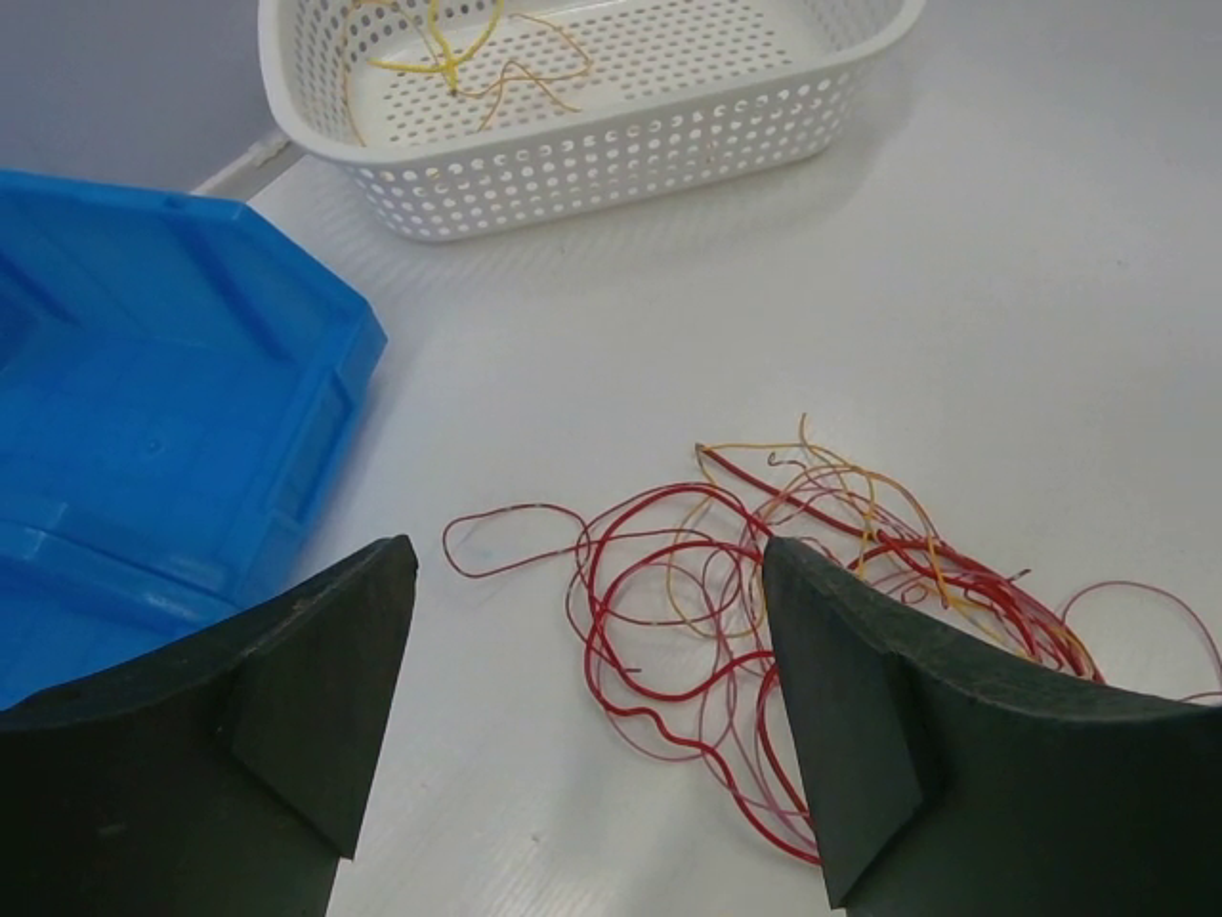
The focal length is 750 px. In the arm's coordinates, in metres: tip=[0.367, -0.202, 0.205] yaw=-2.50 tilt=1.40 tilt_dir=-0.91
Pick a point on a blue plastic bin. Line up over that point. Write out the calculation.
Blue plastic bin: at (188, 362)
Where the gripper would land: (640, 727)
Offset right in the image ≈ -0.247 m
Offset up in the image ≈ 0.194 m
Image right, in the arm's axes = (cos(yaw), sin(yaw)) = (cos(-2.50), sin(-2.50)) = (-0.801, -0.598)
Image up, in the arm's axes = (-sin(yaw), cos(yaw)) = (0.598, -0.801)
Move = offset right * image right + offset up * image up = -0.247 * (-0.801, -0.598) + 0.194 * (0.598, -0.801) = (0.314, -0.008) m
New position = tip + move = (0.367, -0.202) + (0.314, -0.008) = (0.681, -0.210) m
Length of the move = sqrt(0.314^2 + (-0.008)^2) = 0.314 m
Lined up before the move (within 0.02 m)? 0.314 >= 0.02, so no
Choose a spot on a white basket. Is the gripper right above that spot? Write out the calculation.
White basket: at (701, 90)
Where the gripper would land: (640, 727)
Offset right in the image ≈ 0.040 m
Offset up in the image ≈ 0.279 m
Image right, in the arm's axes = (cos(yaw), sin(yaw)) = (cos(-2.50), sin(-2.50)) = (-0.801, -0.598)
Image up, in the arm's axes = (-sin(yaw), cos(yaw)) = (0.598, -0.801)
Move = offset right * image right + offset up * image up = 0.040 * (-0.801, -0.598) + 0.279 * (0.598, -0.801) = (0.135, -0.247) m
New position = tip + move = (0.367, -0.202) + (0.135, -0.247) = (0.502, -0.449) m
Length of the move = sqrt(0.135^2 + (-0.247)^2) = 0.281 m
Lined up (within 0.02 m)? 0.281 >= 0.02, so no
